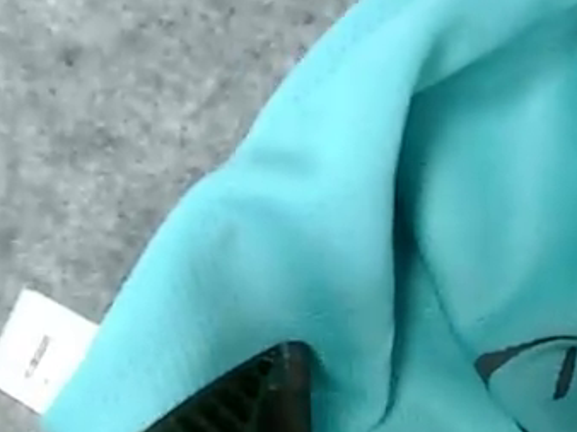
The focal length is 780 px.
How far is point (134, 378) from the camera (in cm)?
12.2
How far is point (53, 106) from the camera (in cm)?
12.1
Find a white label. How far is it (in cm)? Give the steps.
Position in the image: (40, 345)
Opposite edges: (12, 396), (61, 306)
Apparent size = √((61 − 12)² + (396 − 306)²) = 102 px
Physical size ≈ 1.8 cm
Depth = focal length × physical size / apparent size = 780 × 1.8 / 102 = 13.8 cm
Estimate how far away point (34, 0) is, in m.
0.118
